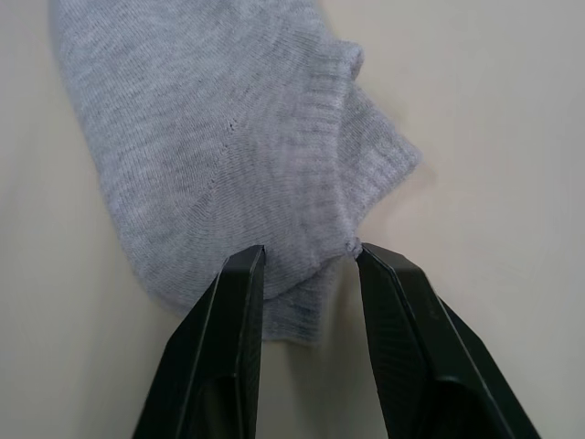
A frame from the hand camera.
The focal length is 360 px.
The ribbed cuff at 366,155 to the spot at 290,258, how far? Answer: 3.5 cm
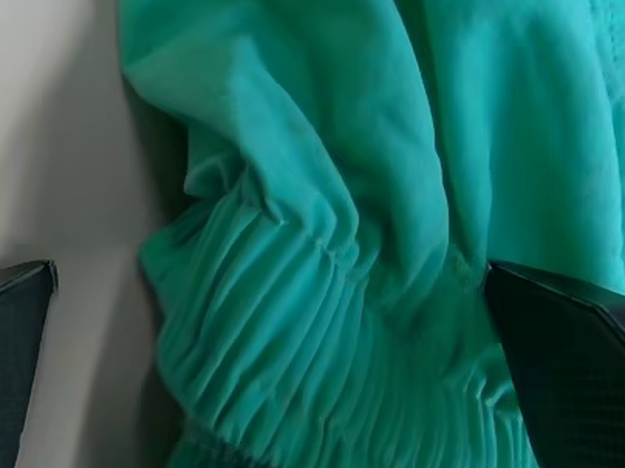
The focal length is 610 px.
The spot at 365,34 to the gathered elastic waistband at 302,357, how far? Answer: 4.8 cm
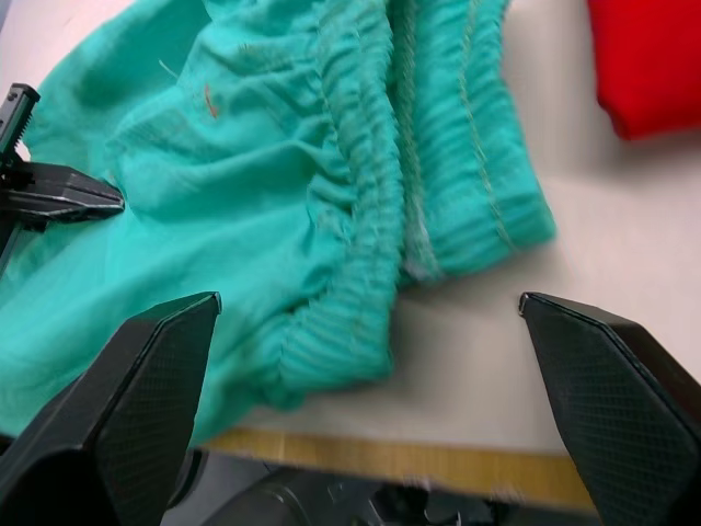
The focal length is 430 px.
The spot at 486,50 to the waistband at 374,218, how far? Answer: 4.5 cm
